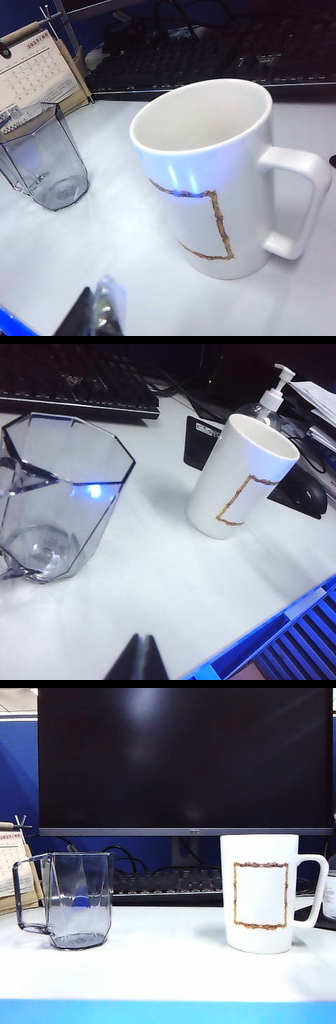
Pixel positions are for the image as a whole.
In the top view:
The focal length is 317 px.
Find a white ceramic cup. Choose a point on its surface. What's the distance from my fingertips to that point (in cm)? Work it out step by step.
Where the fingertips would meet: pixel (93, 291), depth: about 9.6 cm
White ceramic cup: pixel (210, 175), depth: about 16.7 cm
Forward = object depth - fingertip depth = 16.7 - 9.6 = 7.1 cm
Right of the fingertips: about 5.4 cm
Down from the fingertips: about -3.3 cm
Distance = sqrt(forward^2 + right^2 + down^2) = sqrt(7.1^2 + 5.4^2 + (-3.3)^2) = 9.5 cm
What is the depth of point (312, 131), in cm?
32.6
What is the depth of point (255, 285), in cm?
22.1
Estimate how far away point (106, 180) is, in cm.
37.9
